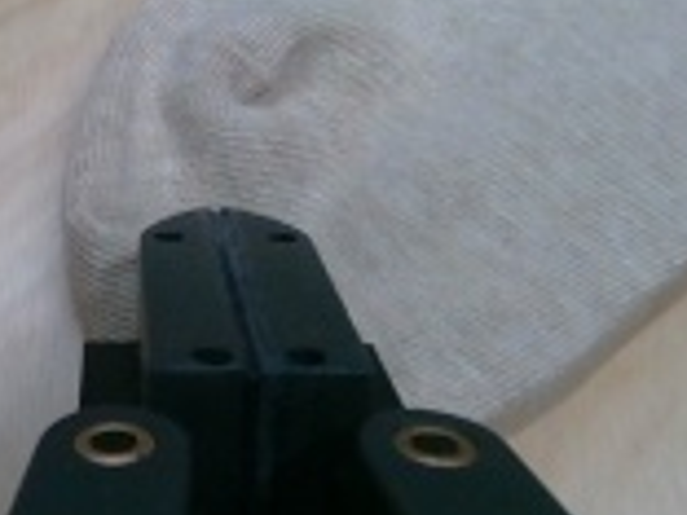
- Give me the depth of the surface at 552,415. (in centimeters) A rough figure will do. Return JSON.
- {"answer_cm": 11}
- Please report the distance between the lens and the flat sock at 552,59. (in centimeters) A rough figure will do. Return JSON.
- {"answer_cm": 13}
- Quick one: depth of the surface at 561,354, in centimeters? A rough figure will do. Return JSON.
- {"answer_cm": 11}
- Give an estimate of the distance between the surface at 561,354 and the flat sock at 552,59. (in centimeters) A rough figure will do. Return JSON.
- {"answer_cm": 4}
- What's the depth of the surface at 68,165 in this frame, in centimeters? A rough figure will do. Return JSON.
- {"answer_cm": 12}
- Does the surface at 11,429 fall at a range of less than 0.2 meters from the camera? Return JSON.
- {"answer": true}
